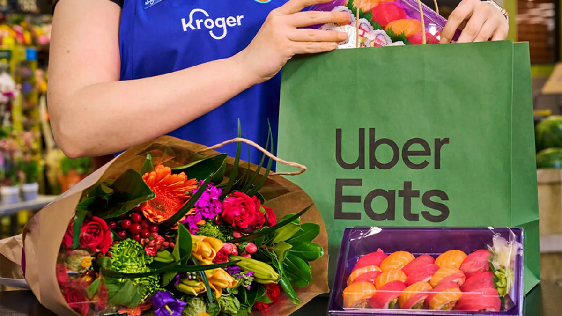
How far is the twisted paper bag handle seen at (262, 150) from me, looking through this camera? Round it. Use a full sentence. The depth at the twisted paper bag handle seen at (262, 150) is 1.2 metres.
Distance from the twisted paper bag handle seen at (262, 150) to the tuna nigiri seen at (480, 301)? Round it. Use a full sentence. The tuna nigiri seen at (480, 301) and the twisted paper bag handle seen at (262, 150) are 0.3 metres apart.
does the green paper bag seen at (415, 137) exceed 3 metres in distance from the camera
Reply YES or NO. NO
Camera distance of the green leaf seen at (270, 229)? Round it. Use a full sentence. The distance from the camera to the green leaf seen at (270, 229) comes out to 1.2 metres.
